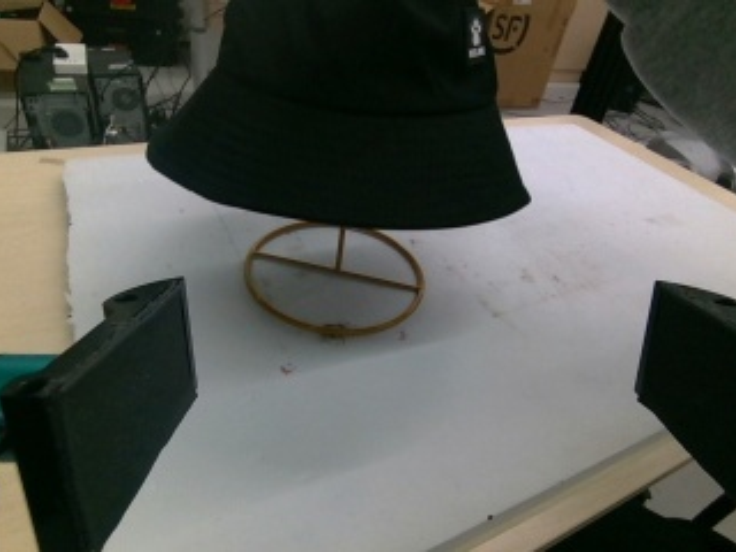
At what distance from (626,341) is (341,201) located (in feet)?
0.99

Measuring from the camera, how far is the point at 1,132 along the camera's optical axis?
1533 mm

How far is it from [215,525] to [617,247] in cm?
48.9

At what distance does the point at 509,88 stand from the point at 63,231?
2824 mm

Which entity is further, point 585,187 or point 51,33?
point 51,33

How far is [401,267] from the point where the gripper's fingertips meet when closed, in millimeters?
348

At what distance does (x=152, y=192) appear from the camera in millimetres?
502

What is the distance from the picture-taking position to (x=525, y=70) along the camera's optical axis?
280.6 centimetres

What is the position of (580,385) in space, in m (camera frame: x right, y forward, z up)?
(0.161, 0.377, -0.083)

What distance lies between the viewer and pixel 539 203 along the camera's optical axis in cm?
60.9

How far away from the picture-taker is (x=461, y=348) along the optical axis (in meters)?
0.39

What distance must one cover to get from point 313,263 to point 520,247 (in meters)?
0.22

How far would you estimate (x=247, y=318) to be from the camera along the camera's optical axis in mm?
379

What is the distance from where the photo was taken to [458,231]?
528mm

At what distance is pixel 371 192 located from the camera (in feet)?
0.88

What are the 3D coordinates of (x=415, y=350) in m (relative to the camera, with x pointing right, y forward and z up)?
(0.036, 0.379, -0.057)

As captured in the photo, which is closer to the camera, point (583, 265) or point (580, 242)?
point (583, 265)

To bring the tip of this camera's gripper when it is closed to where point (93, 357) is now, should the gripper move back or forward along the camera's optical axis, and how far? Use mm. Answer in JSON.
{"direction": "back", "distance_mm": 49}

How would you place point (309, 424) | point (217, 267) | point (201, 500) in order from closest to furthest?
point (201, 500)
point (309, 424)
point (217, 267)

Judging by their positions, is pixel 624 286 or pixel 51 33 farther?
pixel 51 33

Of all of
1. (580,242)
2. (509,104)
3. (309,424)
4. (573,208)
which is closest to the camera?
(309,424)

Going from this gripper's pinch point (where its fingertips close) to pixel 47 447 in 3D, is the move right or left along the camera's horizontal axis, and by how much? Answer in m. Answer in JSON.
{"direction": "left", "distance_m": 0.047}

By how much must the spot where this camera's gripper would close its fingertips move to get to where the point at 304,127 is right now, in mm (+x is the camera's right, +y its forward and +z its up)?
(-44, 160, 88)

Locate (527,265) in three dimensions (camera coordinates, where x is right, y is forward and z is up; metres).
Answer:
(0.158, 0.494, 0.010)

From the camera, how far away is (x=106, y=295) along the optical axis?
1.236ft

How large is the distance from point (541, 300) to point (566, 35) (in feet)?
11.16

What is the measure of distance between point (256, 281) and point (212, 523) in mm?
199
